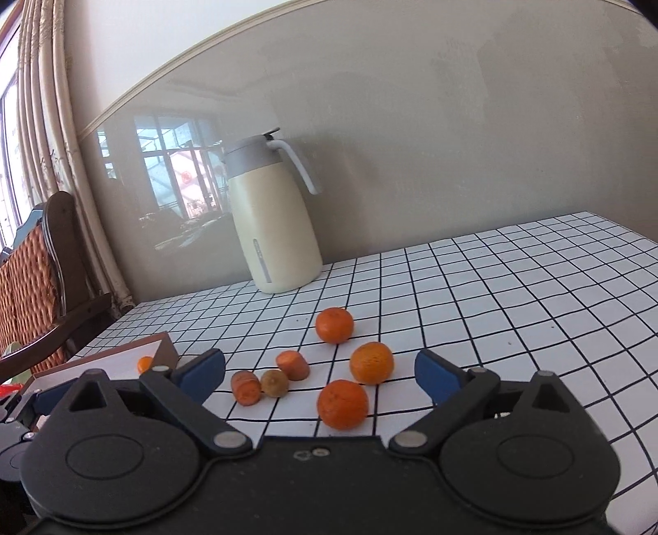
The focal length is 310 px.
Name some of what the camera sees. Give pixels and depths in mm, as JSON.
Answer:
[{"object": "small brown kiwi", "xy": [274, 383], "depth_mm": 270}]

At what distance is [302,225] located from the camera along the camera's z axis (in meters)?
0.519

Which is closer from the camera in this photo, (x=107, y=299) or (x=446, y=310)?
(x=446, y=310)

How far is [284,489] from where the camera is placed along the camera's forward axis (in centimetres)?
4.4

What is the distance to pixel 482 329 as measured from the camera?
0.915 feet

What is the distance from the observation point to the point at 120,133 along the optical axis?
0.617m

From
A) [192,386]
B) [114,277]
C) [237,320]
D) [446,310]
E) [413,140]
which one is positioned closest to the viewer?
[192,386]

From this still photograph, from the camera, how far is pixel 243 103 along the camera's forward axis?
0.549 m

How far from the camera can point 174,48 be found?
1.699 ft

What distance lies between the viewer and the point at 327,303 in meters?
0.445

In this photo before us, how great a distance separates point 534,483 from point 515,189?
2.046ft

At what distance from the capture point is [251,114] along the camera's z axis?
21.85 inches

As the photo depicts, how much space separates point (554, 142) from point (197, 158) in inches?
30.54

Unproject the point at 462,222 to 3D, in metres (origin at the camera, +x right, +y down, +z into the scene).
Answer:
(0.276, -0.113, 0.556)

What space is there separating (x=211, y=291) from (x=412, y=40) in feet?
2.244

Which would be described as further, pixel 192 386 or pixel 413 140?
pixel 413 140

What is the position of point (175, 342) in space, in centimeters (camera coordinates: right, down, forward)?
(-24.1, 10.1, 45.7)

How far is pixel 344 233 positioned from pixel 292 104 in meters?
0.285
